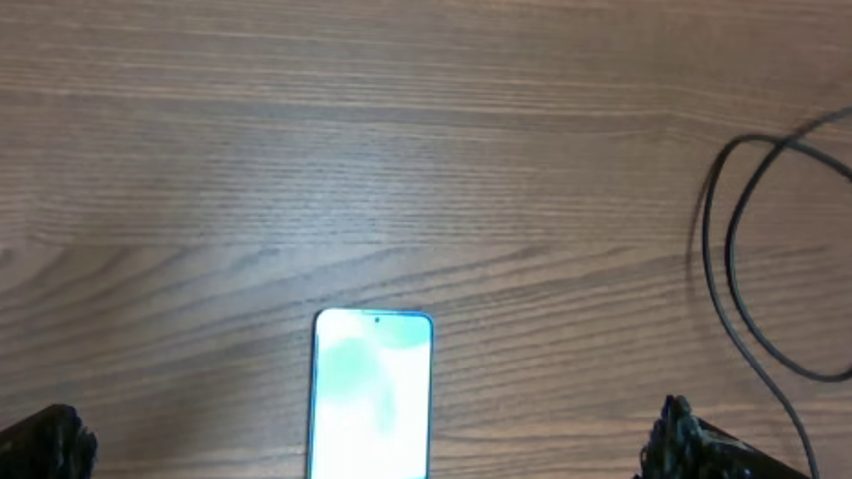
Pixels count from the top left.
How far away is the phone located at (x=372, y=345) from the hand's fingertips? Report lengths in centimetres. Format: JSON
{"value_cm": 27.3}

